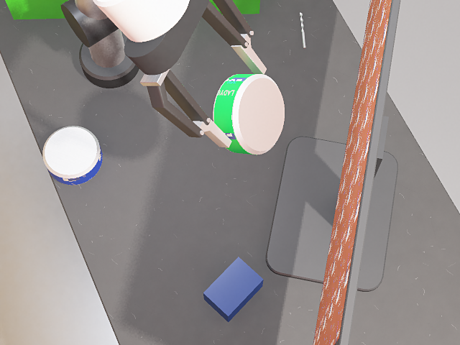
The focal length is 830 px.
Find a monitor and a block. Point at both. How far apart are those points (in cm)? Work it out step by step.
Monitor: pixel (319, 191), depth ≈ 123.2 cm
Block: pixel (233, 289), depth ≈ 114.7 cm
Offset across the image ≈ 18.4 cm
Depth offset = 123.2 − 114.7 = 8.5 cm
Total distance = √(offset across the image² + depth offset²) = √(18.4² + 8.5²) = 20.3 cm
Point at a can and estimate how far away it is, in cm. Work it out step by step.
Position in the image: (249, 113)
Opposite edges: (248, 74), (248, 153)
Size in the image = 153 − 74 = 79 px
True size ≈ 8.2 cm
Depth = focal length × true size ÷ size in the image = 830 × 8.2 ÷ 79 = 86.2 cm
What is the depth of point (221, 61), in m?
1.326
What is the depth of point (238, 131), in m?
0.852
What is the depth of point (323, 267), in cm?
118.8
